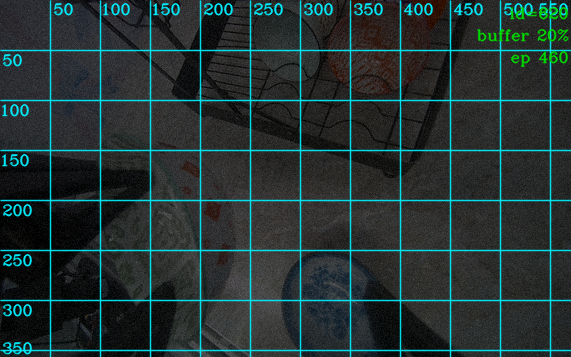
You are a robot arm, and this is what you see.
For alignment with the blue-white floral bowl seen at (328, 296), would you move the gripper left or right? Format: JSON {"result": "right"}
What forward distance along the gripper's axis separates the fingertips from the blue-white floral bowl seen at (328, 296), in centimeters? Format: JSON {"result_cm": 10.9}
